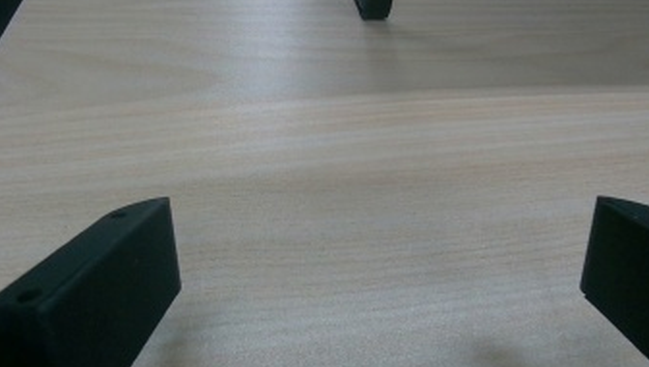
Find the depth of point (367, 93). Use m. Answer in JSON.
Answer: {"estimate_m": 0.163}
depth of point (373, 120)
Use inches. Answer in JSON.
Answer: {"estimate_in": 6.0}
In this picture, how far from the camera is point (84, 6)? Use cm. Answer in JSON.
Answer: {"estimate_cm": 18.4}
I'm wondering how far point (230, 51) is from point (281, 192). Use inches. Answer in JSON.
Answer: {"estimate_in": 3.0}
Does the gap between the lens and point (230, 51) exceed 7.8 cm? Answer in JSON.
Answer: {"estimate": true}
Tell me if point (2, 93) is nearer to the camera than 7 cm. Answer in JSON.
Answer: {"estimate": false}
